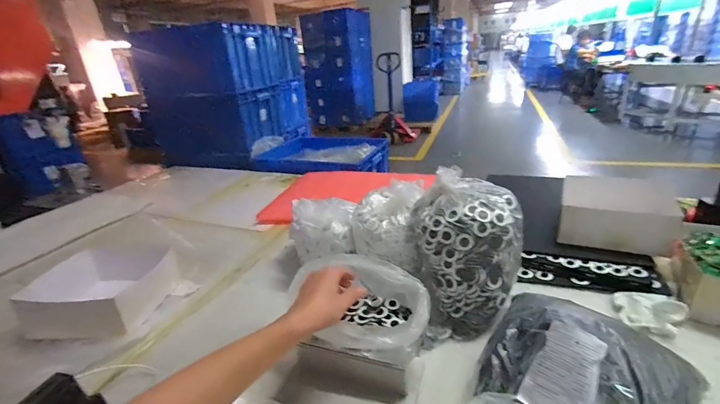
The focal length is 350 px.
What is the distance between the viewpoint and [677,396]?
0.412 metres

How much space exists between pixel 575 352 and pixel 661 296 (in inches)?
12.64

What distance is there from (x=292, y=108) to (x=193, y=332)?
59.96 inches

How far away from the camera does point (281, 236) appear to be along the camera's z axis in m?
0.974

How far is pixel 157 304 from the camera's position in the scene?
0.710 meters

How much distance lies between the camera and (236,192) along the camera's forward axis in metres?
1.241

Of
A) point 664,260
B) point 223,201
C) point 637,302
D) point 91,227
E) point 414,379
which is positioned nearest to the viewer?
point 414,379

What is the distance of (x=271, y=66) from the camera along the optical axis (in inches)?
66.34

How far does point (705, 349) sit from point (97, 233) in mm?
1413

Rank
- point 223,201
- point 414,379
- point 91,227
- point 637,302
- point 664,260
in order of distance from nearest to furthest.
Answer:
point 414,379 < point 637,302 < point 664,260 < point 91,227 < point 223,201

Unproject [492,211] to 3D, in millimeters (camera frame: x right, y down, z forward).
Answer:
(218, 15, 569)

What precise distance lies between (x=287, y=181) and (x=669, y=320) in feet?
3.662

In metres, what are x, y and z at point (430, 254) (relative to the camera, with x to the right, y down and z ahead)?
(0.122, 0.092, 0.603)

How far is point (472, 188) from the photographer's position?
621 mm

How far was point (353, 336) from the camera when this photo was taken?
48.8cm

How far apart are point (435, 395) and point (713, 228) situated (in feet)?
2.185

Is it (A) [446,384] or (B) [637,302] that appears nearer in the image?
(A) [446,384]

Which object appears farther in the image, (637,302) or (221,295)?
(221,295)

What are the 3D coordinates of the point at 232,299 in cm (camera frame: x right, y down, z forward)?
(-27.6, 21.2, 74.8)

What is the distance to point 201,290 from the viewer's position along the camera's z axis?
0.765 metres

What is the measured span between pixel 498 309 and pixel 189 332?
1.885 ft

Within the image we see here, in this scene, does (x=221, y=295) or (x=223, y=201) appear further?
(x=223, y=201)

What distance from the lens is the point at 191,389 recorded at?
344 mm
